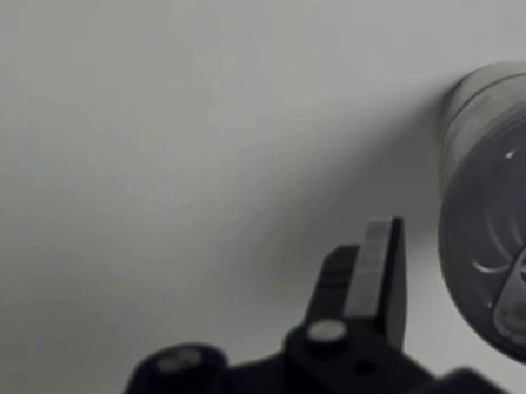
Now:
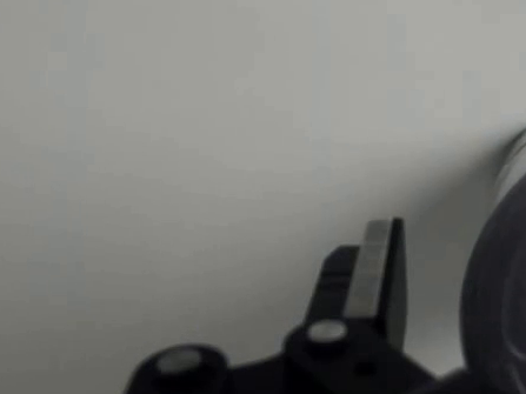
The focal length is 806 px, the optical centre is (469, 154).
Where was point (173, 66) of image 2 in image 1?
[141, 45]
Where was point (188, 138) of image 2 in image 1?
[162, 108]
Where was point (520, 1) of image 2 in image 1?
out of view
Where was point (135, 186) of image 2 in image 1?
[117, 155]
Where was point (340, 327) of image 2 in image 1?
on the gripper
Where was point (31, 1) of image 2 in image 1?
out of view
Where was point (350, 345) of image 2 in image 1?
on the gripper
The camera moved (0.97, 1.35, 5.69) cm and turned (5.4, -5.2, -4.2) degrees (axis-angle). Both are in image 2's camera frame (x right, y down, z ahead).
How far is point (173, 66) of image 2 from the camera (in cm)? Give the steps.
In image 1: (141, 45)
Lens distortion: small
With the camera's turn undone = (141, 45) rotated by (-5.4, 5.2, 4.2) degrees = (232, 104)
Parallax in x = 232 − 173 = 59 px
Pixels from centre = 232 − 469 = -237 px
Depth = (focal length × move right − pixels from centre × move ahead) ÷ parallax = (806 × 0.97 − (-237) × 5.69) ÷ 59 = (781.82 − (-1348.53)) ÷ 59 = 2130.35 ÷ 59 = 36.1 cm
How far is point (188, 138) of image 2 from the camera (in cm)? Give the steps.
In image 1: (162, 108)
Lens distortion: small
With the camera's turn undone = (162, 108) rotated by (-5.4, 5.2, 4.2) degrees = (245, 165)
Parallax in x = 245 − 188 = 57 px
Pixels from centre = 245 − 469 = -224 px
Depth = (focal length × move right − pixels from centre × move ahead) ÷ parallax = (806 × 0.97 − (-224) × 5.69) ÷ 57 = (781.82 − (-1274.56)) ÷ 57 = 2056.38 ÷ 57 = 36.1 cm
